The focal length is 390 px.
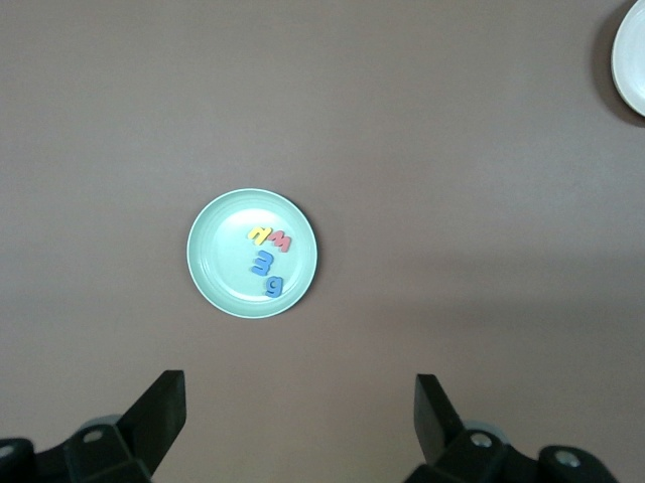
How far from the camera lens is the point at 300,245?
0.60 meters

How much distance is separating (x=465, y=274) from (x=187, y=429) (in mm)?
521

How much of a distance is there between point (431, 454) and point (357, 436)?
0.57 meters

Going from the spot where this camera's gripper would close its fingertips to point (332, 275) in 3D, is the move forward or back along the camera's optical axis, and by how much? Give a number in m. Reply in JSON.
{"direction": "forward", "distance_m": 0.451}

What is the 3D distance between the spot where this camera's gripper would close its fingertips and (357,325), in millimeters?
466

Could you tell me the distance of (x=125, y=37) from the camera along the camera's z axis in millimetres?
590

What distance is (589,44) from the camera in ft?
1.87

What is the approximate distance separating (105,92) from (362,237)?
0.46 m

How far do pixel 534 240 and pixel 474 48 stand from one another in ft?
1.00

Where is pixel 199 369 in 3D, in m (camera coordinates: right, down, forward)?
(-0.208, 0.204, 0.638)

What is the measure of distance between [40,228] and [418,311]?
62.0 centimetres

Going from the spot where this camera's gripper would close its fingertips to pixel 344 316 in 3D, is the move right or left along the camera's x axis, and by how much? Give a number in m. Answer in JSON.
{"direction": "right", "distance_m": 0.040}

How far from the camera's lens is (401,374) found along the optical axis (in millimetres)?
628

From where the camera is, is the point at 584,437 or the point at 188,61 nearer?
the point at 188,61

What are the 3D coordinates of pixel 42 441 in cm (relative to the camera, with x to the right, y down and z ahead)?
(-48.1, 33.3, 66.0)

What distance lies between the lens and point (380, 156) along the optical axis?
0.59 m

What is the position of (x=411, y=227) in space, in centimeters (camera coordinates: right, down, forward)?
(13.3, -2.8, 60.4)

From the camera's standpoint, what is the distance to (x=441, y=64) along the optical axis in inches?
22.80

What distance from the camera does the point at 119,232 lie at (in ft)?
2.03

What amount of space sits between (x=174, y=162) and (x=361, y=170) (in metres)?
0.29

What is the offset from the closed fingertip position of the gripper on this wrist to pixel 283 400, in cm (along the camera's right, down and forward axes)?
(-5.9, 19.3, 47.4)

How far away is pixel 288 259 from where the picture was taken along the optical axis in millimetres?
609

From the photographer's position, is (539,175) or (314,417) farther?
(314,417)

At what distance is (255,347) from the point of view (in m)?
0.63
